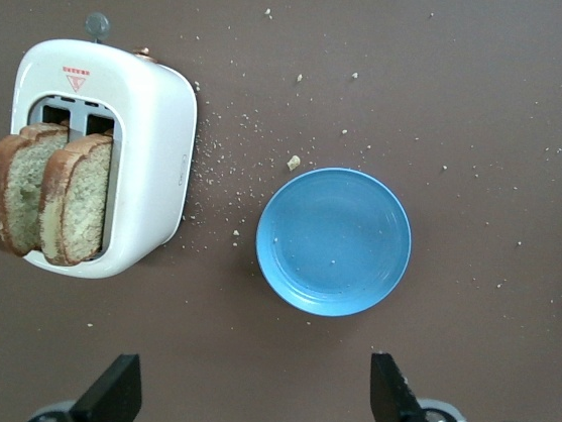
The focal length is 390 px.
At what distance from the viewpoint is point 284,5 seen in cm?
46.9

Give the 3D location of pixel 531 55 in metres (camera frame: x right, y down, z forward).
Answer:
(0.300, -0.187, 0.466)

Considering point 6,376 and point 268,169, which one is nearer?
point 268,169

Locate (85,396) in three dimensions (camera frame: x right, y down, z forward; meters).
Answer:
(-0.060, 0.057, 0.118)

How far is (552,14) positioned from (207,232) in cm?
49.8

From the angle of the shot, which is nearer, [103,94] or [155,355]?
[103,94]

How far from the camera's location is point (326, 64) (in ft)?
1.57

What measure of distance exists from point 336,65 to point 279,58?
7.0 centimetres

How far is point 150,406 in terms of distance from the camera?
59.2 centimetres

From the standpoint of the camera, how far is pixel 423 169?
0.50 metres

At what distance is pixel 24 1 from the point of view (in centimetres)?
48.4

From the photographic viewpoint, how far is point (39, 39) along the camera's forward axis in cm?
49.1

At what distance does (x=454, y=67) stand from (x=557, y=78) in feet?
0.41

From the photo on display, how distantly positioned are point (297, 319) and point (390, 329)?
5.22 inches

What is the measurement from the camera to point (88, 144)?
32.2cm

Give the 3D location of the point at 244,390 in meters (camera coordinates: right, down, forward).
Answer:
(-0.054, 0.267, 0.578)

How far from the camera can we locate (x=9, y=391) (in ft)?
1.97

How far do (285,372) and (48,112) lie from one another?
1.462 ft

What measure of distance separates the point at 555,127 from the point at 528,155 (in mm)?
45

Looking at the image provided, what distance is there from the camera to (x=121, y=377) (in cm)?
13.2

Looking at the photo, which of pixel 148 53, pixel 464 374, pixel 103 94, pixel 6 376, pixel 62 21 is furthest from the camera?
pixel 6 376

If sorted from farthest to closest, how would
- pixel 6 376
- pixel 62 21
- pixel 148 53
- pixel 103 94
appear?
pixel 6 376, pixel 62 21, pixel 148 53, pixel 103 94
